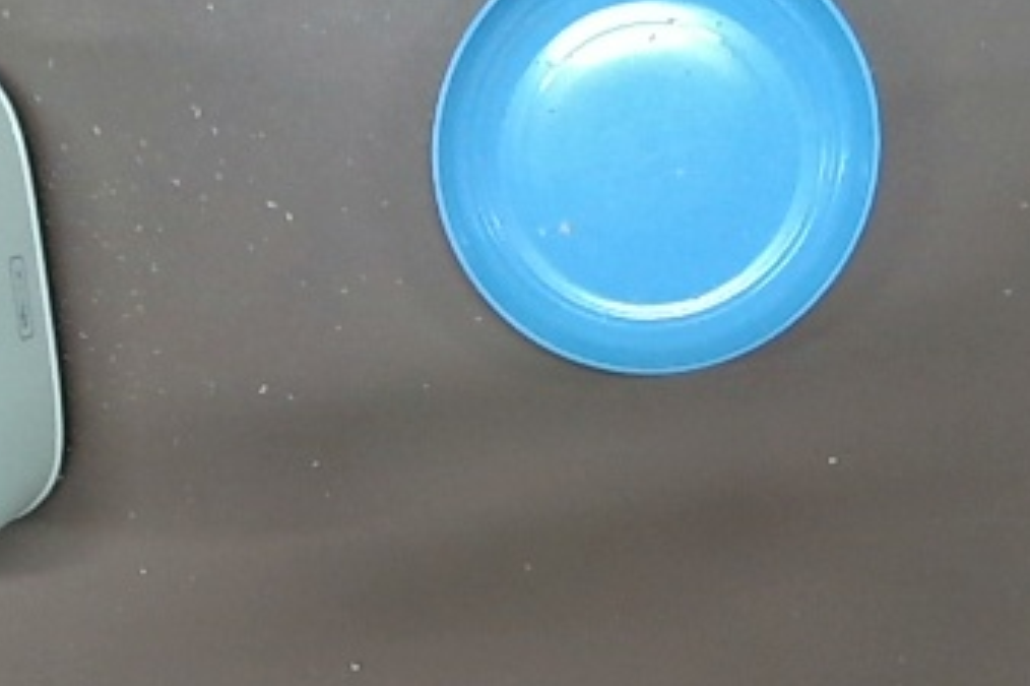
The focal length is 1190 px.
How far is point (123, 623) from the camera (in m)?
0.617
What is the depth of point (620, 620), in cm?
61.0
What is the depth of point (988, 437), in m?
0.581
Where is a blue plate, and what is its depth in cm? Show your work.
Pixel: (659, 117)
Edge pixels: (434, 147), (879, 147)
Span in the image = 879 − 434 = 445 px
Real span ≈ 19.9 cm
Depth = focal length × real span ÷ span in the image = 1190 × 19.9 ÷ 445 = 53.2 cm
